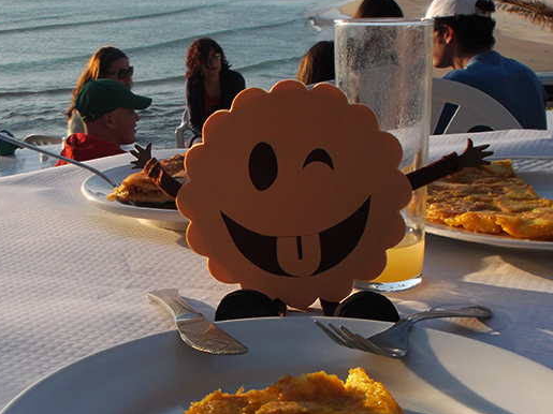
What's the distance to the fork from the camera position?
=> 17.3 inches
Let me know the depth of the tall drinking glass at (398, 112).
=> 20.9 inches
Give the depth of the cartoon cookie character cutout at (296, 198) relative to the camera.
=> 20.1 inches
If I'm looking through this camera, how far away is pixel (417, 354)?
=> 17.1 inches
The cartoon cookie character cutout at (296, 198) and the tall drinking glass at (398, 112): distance?
=> 3.0 inches
